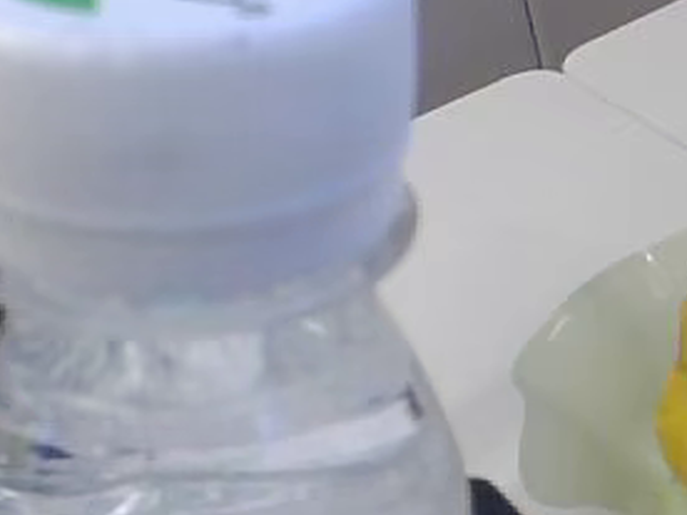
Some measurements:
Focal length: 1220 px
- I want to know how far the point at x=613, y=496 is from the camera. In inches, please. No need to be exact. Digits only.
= 20
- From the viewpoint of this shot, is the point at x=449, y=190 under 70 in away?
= Yes
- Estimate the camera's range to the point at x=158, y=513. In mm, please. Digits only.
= 83
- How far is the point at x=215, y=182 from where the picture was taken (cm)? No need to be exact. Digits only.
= 8
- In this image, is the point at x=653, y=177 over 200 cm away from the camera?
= No
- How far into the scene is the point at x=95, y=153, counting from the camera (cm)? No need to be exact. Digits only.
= 8
